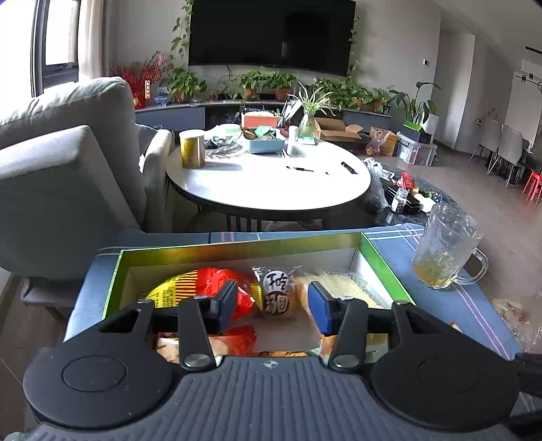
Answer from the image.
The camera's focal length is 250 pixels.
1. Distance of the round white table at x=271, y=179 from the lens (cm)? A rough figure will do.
I'd say 75 centimeters.
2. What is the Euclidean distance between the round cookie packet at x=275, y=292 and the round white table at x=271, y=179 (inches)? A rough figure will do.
It's about 22 inches.
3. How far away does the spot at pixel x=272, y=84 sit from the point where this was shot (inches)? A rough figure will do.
About 81 inches.
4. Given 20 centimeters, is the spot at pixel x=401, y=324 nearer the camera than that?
yes
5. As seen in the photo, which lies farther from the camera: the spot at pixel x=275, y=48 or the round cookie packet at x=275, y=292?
My answer is the spot at pixel x=275, y=48.
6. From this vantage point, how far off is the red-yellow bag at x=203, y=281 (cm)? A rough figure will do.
Somewhere near 23 centimeters.
